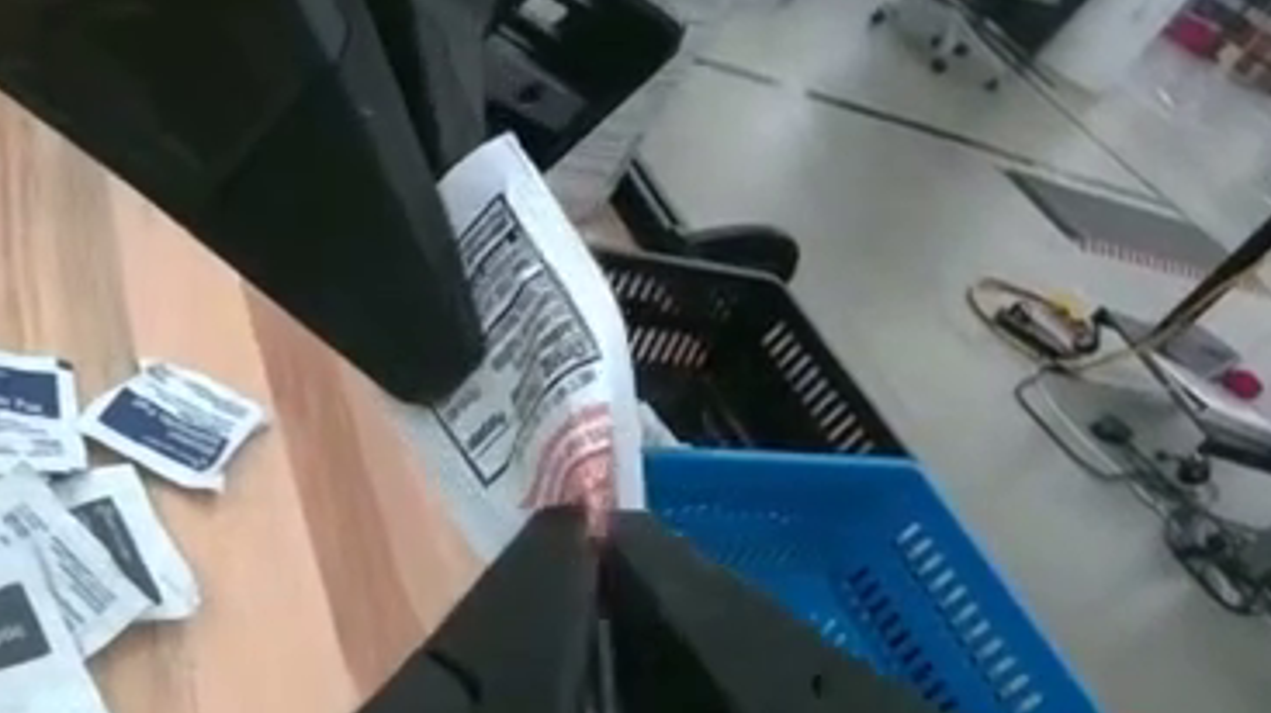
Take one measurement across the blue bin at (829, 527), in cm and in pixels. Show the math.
Physical size ≈ 14.0 cm
Edge pixels: (734, 455), (1095, 711)
Apparent size = √((1095 − 734)² + (711 − 455)²) = 443 px
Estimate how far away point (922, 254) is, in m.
3.312
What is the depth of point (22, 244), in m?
0.379
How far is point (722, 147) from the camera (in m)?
3.265
